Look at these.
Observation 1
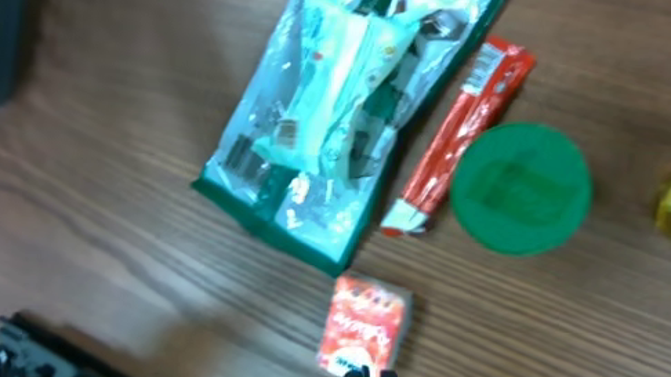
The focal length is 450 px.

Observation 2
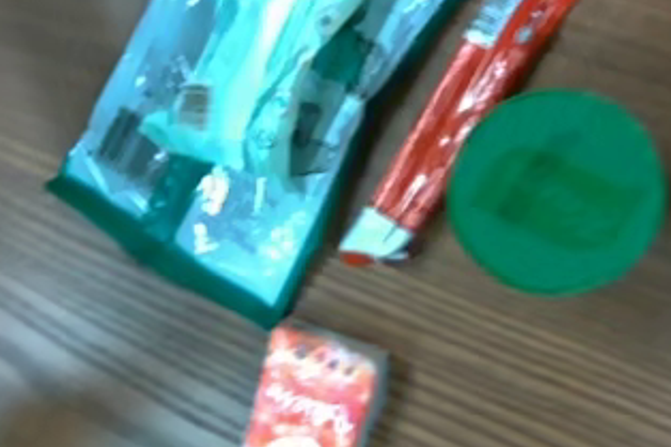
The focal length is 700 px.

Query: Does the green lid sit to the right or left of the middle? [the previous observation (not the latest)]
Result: Right.
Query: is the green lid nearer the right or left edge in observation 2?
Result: Right.
